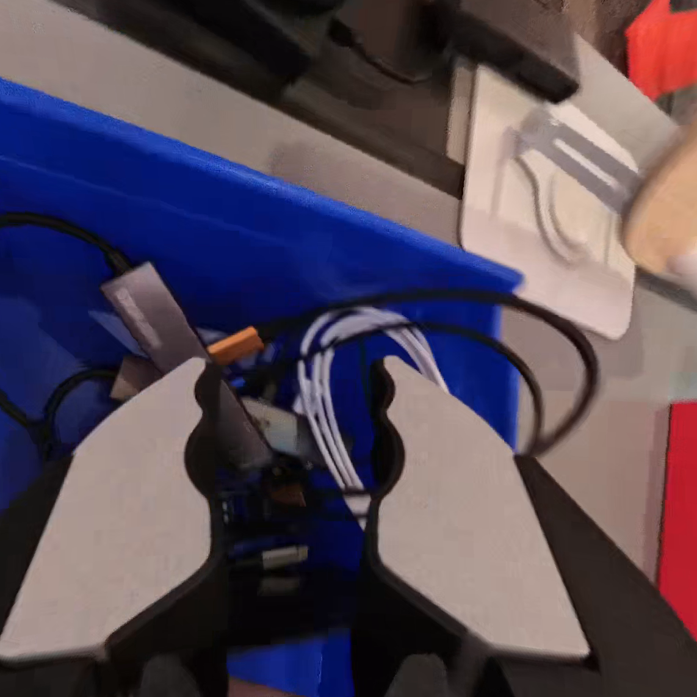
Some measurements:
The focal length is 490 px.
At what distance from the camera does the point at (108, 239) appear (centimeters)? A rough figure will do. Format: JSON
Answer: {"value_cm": 17}
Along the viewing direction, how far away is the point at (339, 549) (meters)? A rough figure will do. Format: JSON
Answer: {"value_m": 0.25}
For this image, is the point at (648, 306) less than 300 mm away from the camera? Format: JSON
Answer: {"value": false}
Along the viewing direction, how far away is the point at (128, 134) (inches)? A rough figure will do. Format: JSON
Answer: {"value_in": 5}
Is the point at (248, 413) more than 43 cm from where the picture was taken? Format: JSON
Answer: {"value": false}
